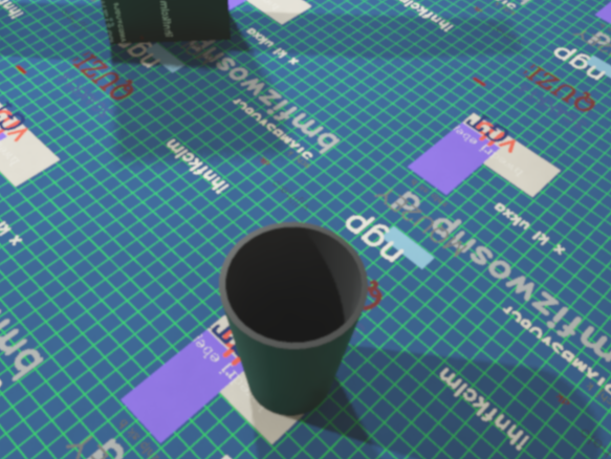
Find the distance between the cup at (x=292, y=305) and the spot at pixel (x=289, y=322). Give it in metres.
Around 0.016m, point to point.
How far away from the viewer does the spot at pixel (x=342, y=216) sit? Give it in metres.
Estimated at 0.510m.
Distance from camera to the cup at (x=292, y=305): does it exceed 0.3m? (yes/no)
Yes
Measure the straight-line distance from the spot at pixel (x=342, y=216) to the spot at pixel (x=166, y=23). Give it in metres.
They're about 0.219m apart.
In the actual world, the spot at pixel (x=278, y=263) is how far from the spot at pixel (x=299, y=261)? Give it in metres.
Just about 0.011m.
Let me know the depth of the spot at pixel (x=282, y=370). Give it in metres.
About 0.361m from the camera.
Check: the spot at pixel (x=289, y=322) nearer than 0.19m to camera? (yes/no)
No
